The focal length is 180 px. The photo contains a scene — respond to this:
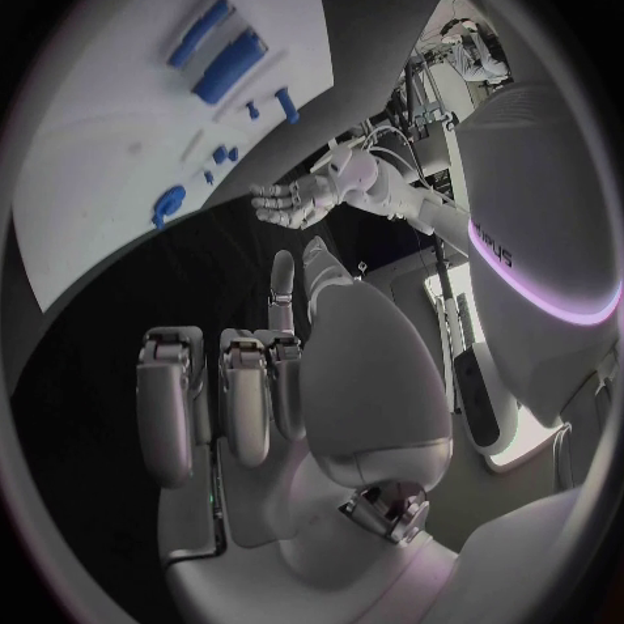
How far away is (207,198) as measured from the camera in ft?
1.15

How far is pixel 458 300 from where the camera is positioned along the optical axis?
1.800ft

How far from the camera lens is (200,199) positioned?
32.9 centimetres

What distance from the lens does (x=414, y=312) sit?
2299mm

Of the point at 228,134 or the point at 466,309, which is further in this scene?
the point at 466,309

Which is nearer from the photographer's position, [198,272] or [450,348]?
[450,348]

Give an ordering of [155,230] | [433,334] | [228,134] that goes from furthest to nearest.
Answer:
[433,334]
[155,230]
[228,134]

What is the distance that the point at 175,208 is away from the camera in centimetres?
23.1

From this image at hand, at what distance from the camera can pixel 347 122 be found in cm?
46.1

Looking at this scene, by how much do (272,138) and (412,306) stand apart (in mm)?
2579

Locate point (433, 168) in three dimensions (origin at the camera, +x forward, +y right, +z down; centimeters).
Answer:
(108.6, 103.4, -97.0)

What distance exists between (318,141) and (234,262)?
1.872ft

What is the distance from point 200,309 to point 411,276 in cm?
280.7

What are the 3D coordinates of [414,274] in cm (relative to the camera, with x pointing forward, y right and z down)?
(251.1, 163.3, -48.4)

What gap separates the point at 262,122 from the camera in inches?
8.70

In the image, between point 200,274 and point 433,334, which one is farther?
point 433,334

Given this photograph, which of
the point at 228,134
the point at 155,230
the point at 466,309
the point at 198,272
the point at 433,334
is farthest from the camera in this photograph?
the point at 433,334

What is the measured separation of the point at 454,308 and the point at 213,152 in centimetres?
80.2

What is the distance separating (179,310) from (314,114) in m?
0.65

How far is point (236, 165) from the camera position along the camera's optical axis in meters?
0.32

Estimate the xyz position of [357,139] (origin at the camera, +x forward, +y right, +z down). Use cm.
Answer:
(122.8, 40.9, -121.3)

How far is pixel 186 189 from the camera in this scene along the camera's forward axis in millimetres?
240

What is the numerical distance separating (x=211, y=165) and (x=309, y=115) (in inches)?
9.39
